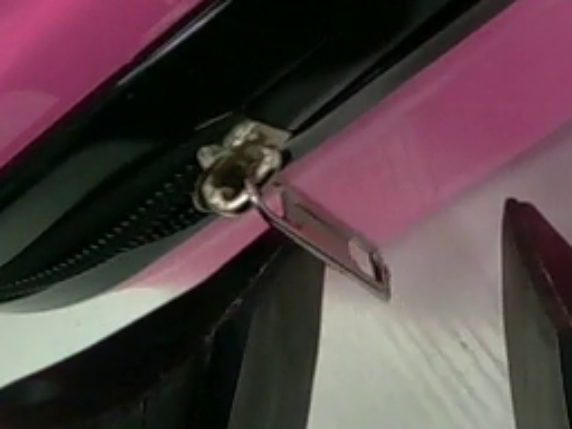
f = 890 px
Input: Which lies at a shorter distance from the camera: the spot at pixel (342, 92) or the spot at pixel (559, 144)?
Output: The spot at pixel (342, 92)
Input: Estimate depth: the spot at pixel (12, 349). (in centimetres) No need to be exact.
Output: 32 cm
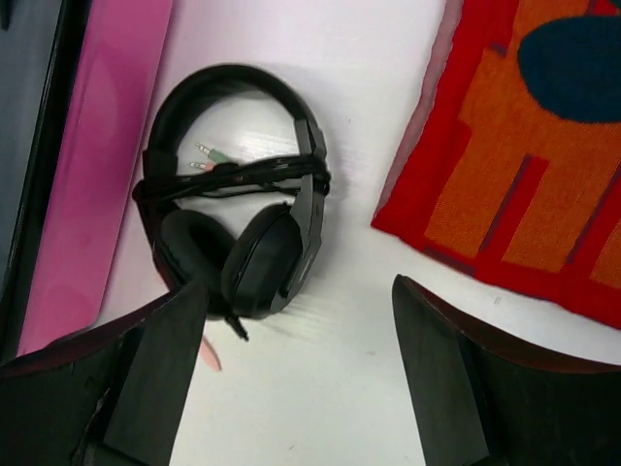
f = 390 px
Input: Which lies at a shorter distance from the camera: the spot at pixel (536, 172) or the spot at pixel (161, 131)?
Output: The spot at pixel (536, 172)
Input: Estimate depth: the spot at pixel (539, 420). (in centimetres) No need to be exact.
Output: 6 cm
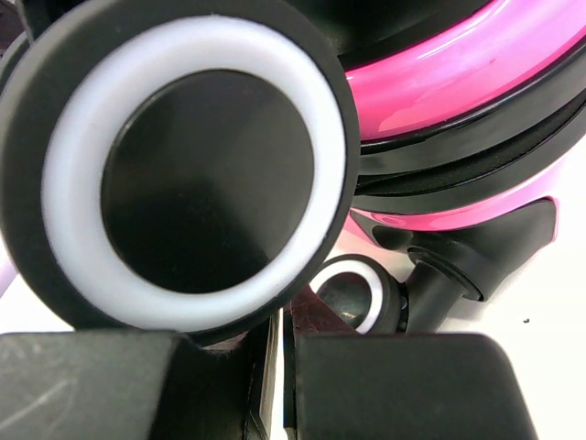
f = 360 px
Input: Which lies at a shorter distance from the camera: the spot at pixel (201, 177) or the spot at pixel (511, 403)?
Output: The spot at pixel (511, 403)
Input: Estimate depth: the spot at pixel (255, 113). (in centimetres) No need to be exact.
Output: 7 cm
